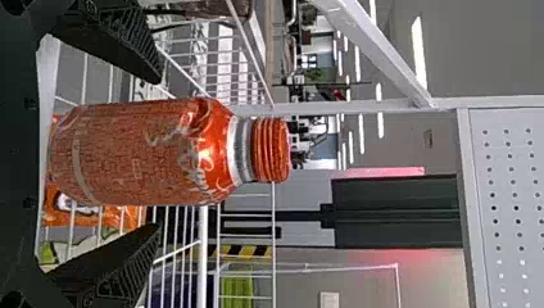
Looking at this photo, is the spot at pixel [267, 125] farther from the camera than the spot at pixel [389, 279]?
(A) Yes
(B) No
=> B
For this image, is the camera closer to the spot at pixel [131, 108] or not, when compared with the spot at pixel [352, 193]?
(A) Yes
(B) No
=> A
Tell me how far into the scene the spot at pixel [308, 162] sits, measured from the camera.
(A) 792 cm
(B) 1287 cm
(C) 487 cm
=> A
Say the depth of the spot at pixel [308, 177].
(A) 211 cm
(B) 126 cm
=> A
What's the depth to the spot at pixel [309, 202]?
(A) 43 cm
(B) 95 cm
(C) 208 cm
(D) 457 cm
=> C
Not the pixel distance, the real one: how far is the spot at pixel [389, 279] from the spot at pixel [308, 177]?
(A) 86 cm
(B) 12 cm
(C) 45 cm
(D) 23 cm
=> A
